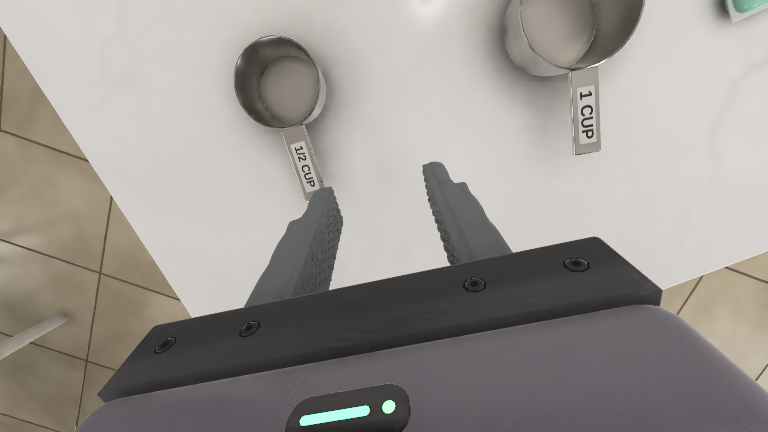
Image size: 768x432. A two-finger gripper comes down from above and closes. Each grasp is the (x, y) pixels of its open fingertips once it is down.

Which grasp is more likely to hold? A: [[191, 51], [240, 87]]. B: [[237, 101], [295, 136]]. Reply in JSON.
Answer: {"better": "B", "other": "finger_hits_object"}

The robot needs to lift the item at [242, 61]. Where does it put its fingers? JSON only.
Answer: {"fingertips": [[255, 126], [313, 39]]}

